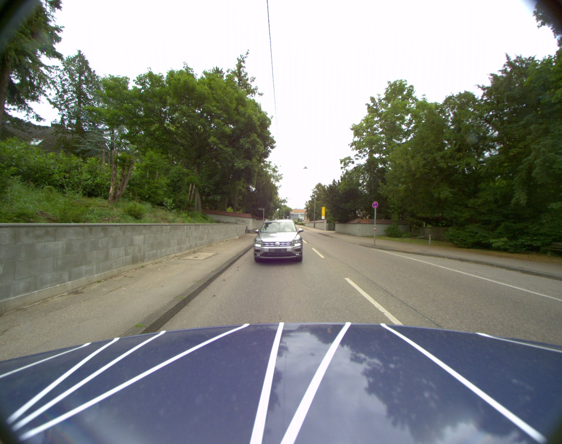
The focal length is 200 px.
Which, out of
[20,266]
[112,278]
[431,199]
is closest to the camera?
[20,266]

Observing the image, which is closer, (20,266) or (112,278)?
(20,266)

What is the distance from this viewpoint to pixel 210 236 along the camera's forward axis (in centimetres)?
1080

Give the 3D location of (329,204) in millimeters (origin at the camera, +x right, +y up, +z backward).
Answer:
(7361, 2965, -30594)

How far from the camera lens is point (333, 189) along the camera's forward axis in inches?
1044

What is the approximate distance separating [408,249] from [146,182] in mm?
15199

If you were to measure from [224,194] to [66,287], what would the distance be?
51.6ft

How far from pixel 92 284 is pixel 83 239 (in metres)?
0.97

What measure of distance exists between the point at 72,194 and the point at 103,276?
4.65m

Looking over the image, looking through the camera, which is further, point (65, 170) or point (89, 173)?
point (89, 173)

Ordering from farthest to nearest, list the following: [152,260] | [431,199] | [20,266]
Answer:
[431,199]
[152,260]
[20,266]

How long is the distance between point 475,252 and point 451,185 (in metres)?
4.99

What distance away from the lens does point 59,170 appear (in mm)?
6757

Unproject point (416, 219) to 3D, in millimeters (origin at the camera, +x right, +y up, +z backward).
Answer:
(15710, 556, -22999)

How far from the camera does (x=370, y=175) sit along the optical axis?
73.5ft

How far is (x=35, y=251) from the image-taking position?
3.13m

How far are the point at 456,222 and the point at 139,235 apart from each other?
1695 centimetres

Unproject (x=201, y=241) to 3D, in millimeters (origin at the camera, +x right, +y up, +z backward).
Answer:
(-3887, -844, -9579)

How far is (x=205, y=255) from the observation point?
869 cm

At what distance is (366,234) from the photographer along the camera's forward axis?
72.8 feet

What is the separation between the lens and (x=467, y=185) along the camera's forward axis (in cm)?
1237

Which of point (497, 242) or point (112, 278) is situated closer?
point (112, 278)

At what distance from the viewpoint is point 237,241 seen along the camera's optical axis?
1495cm
